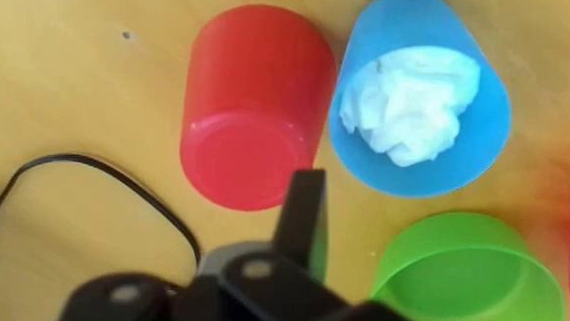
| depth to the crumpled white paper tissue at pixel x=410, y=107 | 0.282 meters |
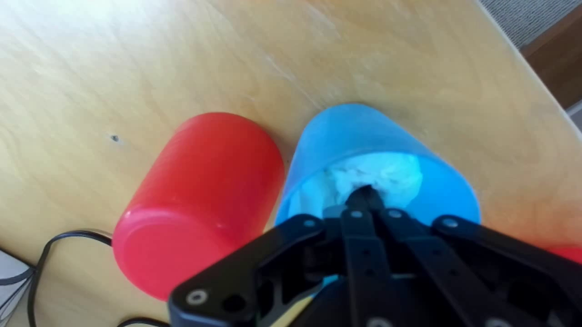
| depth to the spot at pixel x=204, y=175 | 0.145 meters |
